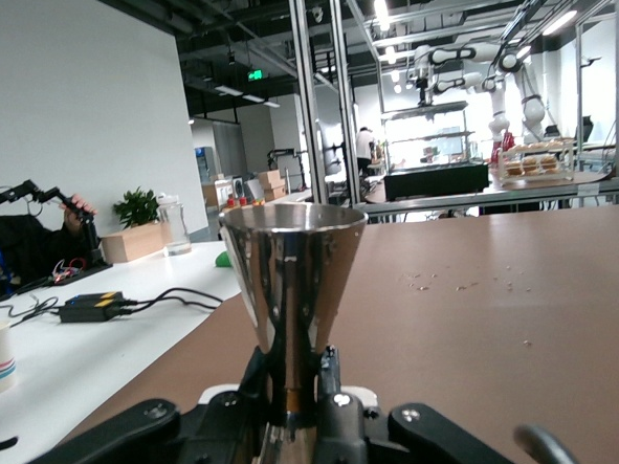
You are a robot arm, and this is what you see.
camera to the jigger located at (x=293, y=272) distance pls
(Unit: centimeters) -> ~11.5 centimeters
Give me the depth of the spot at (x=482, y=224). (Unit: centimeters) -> ~115.9 centimeters
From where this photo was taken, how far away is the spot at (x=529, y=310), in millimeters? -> ~555 millimeters
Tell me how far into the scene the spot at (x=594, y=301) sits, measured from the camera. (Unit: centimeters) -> ~55.2 centimeters
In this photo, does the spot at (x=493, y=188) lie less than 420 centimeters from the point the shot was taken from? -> Yes
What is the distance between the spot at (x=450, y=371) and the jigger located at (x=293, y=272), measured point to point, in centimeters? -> ~38.3 centimeters
